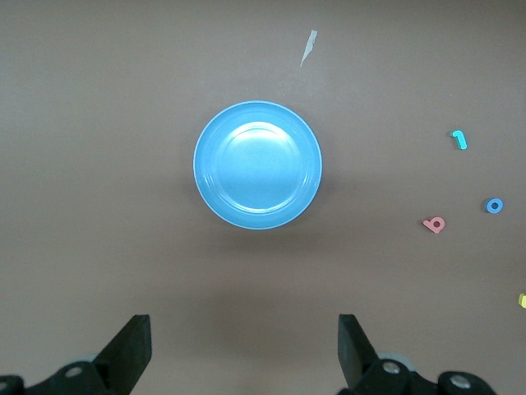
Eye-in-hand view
Question: Quick one: in the hand's frame, is the blue plate at (259, 164) up or down from the tool line, and how far? Tell me briefly.
Answer: A correction of 89 millimeters up.

Question: Give me the range from the camera to the blue plate at (259, 164). Tell me briefly.
Answer: The camera is 510 millimeters from the blue plate at (259, 164).

